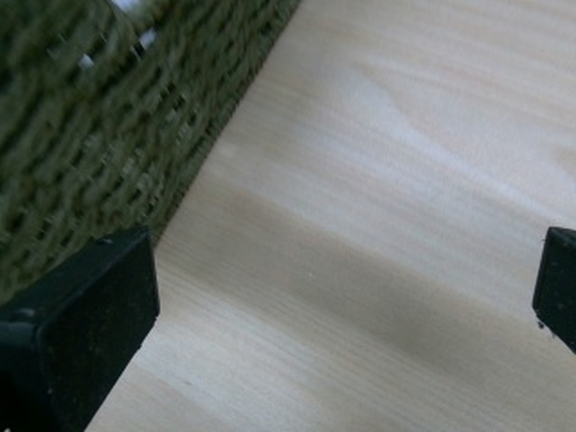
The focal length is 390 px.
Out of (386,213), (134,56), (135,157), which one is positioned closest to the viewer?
(134,56)

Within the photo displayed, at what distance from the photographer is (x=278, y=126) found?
0.166 metres

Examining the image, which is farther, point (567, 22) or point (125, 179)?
point (567, 22)

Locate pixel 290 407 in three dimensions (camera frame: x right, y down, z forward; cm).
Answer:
(0.1, 6.9, 14.1)

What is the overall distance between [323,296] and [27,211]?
0.097 metres

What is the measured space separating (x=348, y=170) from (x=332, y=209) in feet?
0.058

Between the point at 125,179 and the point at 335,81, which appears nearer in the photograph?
the point at 125,179

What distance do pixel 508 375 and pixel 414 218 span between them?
63mm

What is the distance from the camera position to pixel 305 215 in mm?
156

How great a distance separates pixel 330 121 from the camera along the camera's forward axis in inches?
6.41

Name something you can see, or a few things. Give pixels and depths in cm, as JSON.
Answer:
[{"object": "basket wall", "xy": [47, 153], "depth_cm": 10.1}]

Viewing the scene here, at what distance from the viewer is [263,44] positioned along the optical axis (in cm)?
16.5

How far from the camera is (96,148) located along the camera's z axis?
0.114 meters

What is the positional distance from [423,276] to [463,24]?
0.109 meters

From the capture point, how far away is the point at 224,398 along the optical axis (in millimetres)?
146

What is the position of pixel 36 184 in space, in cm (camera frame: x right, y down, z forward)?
(-6.4, -0.8, 10.3)

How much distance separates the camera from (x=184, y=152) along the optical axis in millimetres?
152

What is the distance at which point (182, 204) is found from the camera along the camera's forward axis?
0.546 feet
